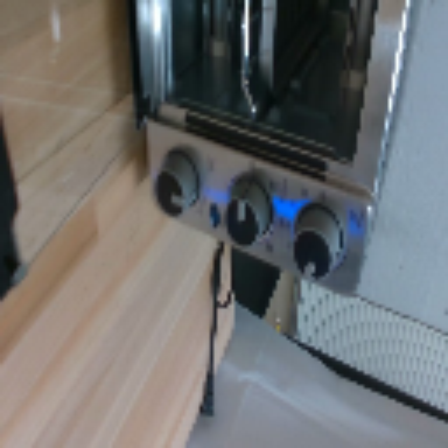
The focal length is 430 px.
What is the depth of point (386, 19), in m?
0.271
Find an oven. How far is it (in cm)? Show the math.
Position in the image: (271, 124)
Edge pixels: (148, 147), (386, 147)
Span in the image = 386 - 148 = 238 px
True span ≈ 19.7 cm
Distance from the camera = focal length · true span / span in the image = 430 · 19.7 / 238 = 35.6 cm
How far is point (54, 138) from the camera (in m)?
0.309
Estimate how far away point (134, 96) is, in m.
0.371
